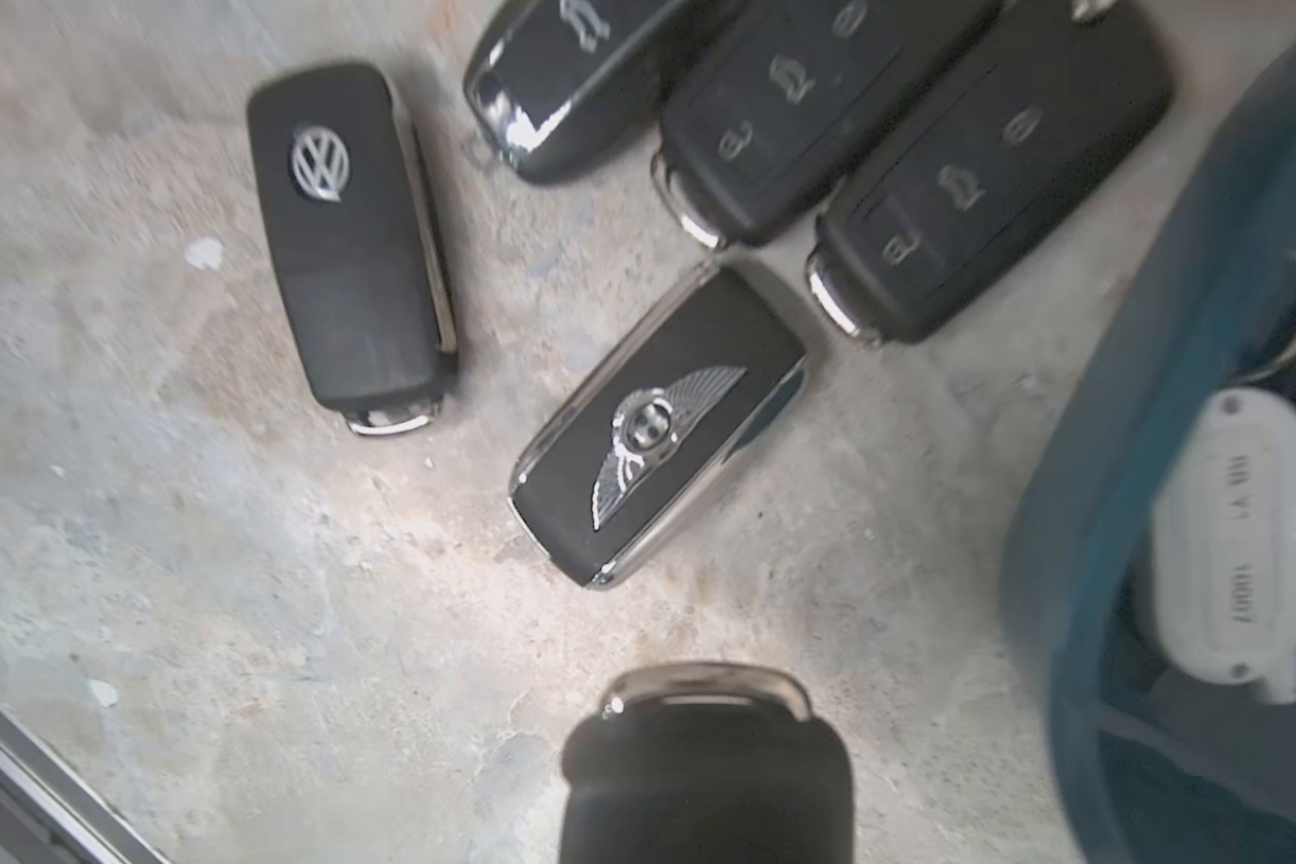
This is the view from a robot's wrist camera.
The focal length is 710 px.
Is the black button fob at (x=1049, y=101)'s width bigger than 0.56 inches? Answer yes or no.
yes
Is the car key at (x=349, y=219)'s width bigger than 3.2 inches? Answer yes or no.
no
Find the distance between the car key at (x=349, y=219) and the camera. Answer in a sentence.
The car key at (x=349, y=219) lies at roughly 5.9 inches from the camera.
